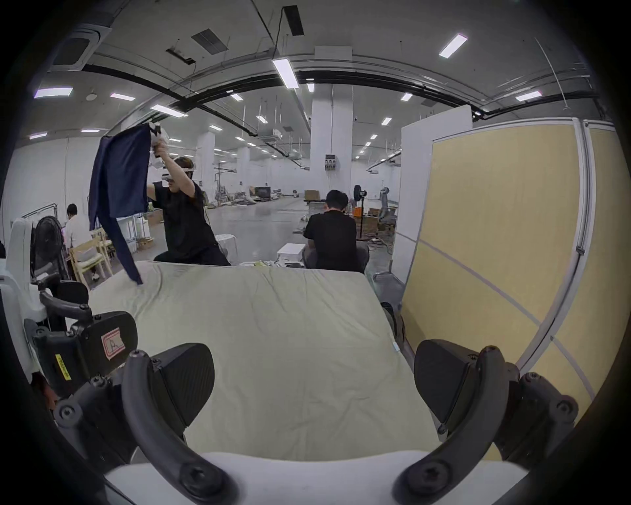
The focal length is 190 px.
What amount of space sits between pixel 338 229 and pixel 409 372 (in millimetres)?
1214

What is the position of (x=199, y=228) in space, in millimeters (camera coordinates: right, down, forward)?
(-936, -194, 1318)

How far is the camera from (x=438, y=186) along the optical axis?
90.9 cm

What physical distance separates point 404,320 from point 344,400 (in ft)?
3.180

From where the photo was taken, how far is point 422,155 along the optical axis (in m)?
1.427

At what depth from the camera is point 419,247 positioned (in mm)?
1115

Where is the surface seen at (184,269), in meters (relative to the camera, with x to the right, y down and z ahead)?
(-0.961, 0.121, 1.152)

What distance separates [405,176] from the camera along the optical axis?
1.762 meters

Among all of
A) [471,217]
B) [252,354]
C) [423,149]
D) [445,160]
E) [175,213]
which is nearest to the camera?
[252,354]

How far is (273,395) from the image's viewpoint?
1.391 ft

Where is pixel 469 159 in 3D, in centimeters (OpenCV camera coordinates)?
(75.5, -45.7, 63.6)

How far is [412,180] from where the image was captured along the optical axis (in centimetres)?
163.1

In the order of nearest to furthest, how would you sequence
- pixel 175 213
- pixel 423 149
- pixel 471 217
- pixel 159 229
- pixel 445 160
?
pixel 471 217 < pixel 445 160 < pixel 175 213 < pixel 423 149 < pixel 159 229

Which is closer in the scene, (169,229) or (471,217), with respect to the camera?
(471,217)

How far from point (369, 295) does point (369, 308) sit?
11.5cm

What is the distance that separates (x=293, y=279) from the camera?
1107mm

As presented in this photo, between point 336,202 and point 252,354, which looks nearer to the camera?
point 252,354

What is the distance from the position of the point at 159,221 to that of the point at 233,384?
8.100 meters

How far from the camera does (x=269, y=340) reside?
2.097ft

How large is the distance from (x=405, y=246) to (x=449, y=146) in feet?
4.066

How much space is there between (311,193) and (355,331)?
12.612 feet

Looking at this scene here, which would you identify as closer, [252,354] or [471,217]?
[252,354]

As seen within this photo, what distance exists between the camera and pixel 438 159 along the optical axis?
87.6cm
